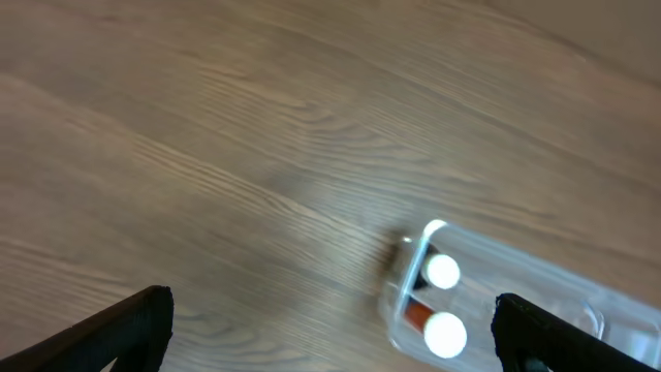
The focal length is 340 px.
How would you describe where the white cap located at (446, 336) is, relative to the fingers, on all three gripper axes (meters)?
0.095 meters right, 0.160 meters down and 0.123 meters forward from the fingertips.

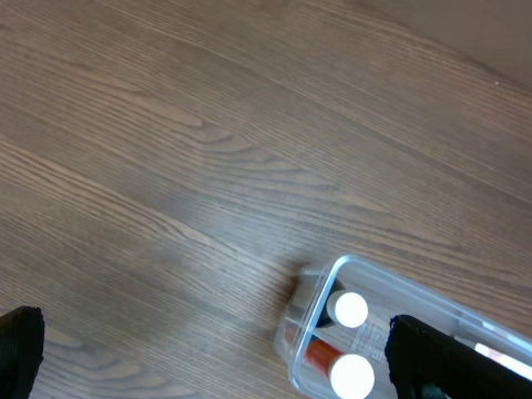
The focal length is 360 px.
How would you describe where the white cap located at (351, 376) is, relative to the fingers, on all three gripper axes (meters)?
0.107 meters right, 0.171 meters down and 0.118 meters forward from the fingertips.

